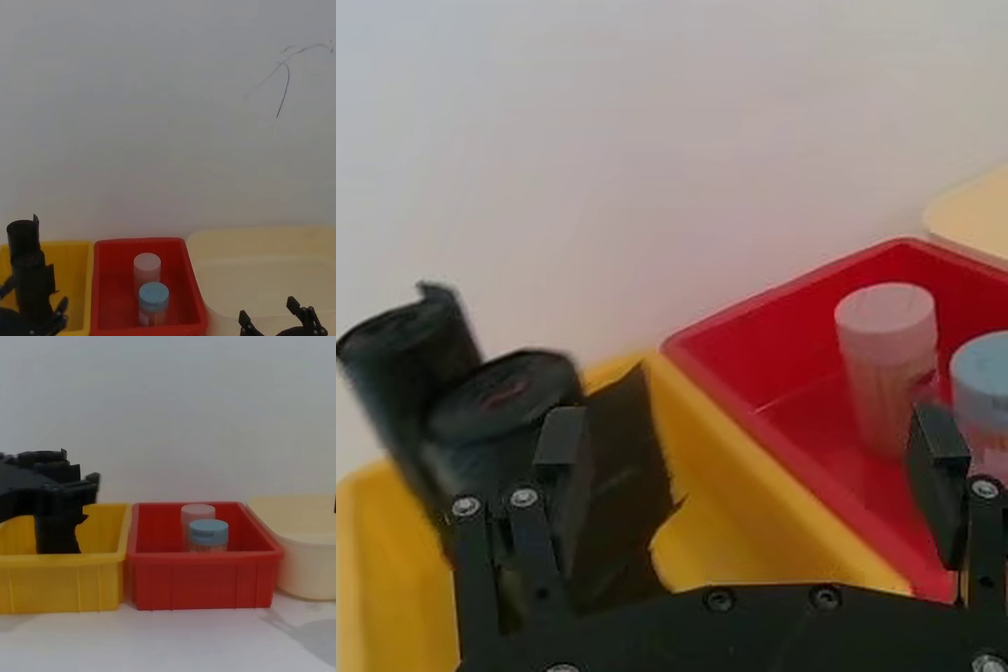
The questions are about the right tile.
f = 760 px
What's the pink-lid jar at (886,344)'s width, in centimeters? Probably around 4.5cm.
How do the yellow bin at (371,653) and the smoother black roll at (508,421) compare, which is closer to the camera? The smoother black roll is the nearer one.
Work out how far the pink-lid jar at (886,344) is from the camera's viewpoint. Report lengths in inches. I'd estimate 14.4in.
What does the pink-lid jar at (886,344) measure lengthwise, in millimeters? Roughly 90mm.
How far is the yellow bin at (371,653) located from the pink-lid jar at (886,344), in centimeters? Close to 25.5cm.
